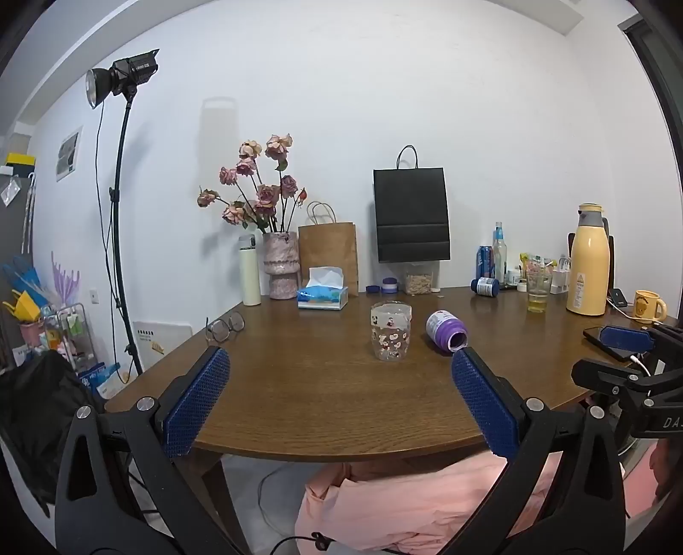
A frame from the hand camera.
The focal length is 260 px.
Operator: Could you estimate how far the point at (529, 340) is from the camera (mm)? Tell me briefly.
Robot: The distance from the camera to the point at (529, 340) is 433mm.
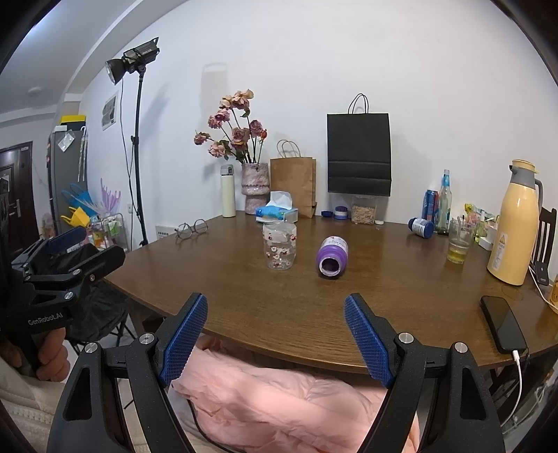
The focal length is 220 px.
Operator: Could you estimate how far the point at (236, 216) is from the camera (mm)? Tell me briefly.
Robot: The distance from the camera to the point at (236, 216) is 962mm.
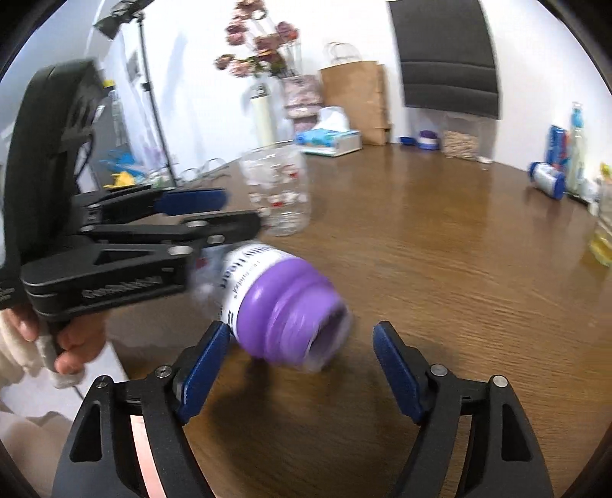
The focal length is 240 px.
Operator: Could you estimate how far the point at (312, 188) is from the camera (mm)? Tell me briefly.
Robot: The distance from the camera to the point at (312, 188) is 368mm.
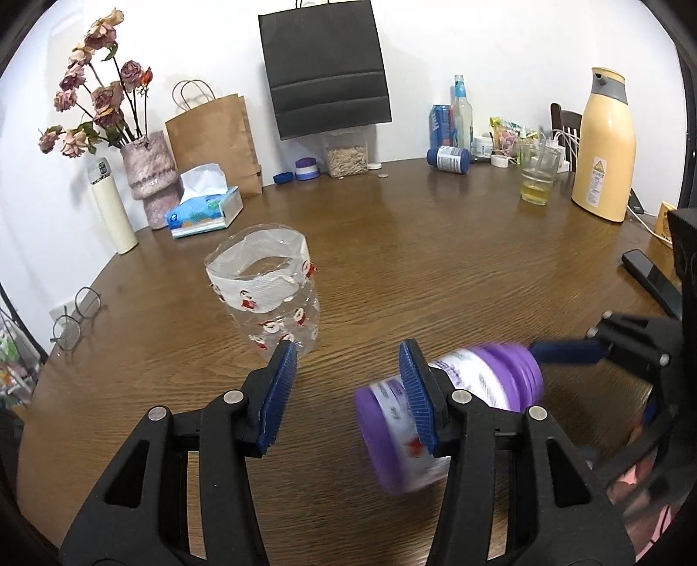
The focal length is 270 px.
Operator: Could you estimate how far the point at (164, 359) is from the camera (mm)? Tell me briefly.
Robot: The distance from the camera to the point at (164, 359) is 216mm.
